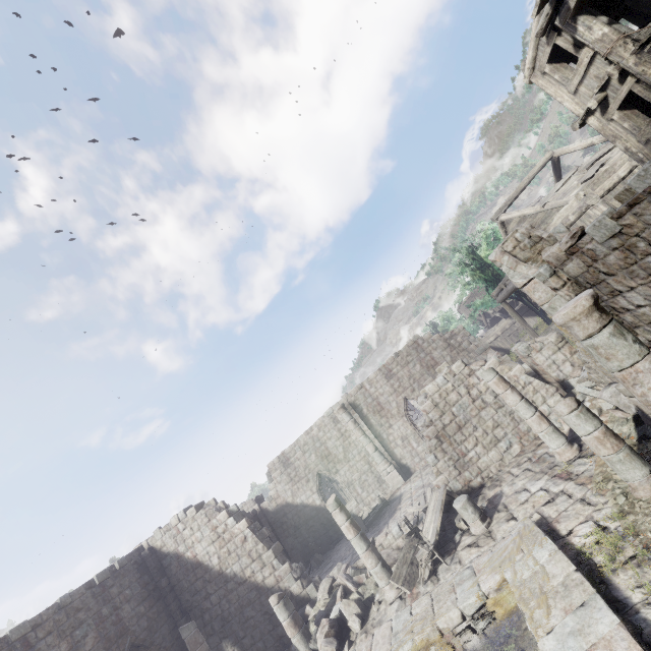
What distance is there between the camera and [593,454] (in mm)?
9055

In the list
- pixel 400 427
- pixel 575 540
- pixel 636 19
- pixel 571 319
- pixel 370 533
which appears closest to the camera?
pixel 571 319

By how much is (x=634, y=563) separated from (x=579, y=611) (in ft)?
4.68

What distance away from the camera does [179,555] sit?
15.0 m

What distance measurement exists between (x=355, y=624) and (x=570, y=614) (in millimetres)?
7467

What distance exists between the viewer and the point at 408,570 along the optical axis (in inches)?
404

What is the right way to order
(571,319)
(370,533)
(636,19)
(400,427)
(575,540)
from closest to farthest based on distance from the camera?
(571,319) → (575,540) → (636,19) → (370,533) → (400,427)

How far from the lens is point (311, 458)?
23750mm

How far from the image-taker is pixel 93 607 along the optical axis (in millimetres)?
12266

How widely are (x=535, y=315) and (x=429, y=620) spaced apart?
34784 mm

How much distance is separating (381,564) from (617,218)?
11.2m

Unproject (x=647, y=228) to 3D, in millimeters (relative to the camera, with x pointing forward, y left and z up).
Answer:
(5449, -5390, 1626)

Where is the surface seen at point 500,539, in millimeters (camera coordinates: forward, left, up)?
(8852, -4772, -5823)

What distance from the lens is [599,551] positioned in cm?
609

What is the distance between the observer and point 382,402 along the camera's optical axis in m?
23.4

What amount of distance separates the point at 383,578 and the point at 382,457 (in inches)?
480

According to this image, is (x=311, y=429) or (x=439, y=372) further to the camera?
(x=311, y=429)

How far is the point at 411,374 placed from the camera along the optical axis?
2322cm

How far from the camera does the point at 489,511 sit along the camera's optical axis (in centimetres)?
1048

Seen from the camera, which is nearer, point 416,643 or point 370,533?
point 416,643

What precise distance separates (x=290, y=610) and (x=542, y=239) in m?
13.9

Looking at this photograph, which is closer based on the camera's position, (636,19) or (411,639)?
(411,639)

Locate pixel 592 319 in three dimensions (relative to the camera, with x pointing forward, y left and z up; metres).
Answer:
(4.14, -3.39, 0.07)
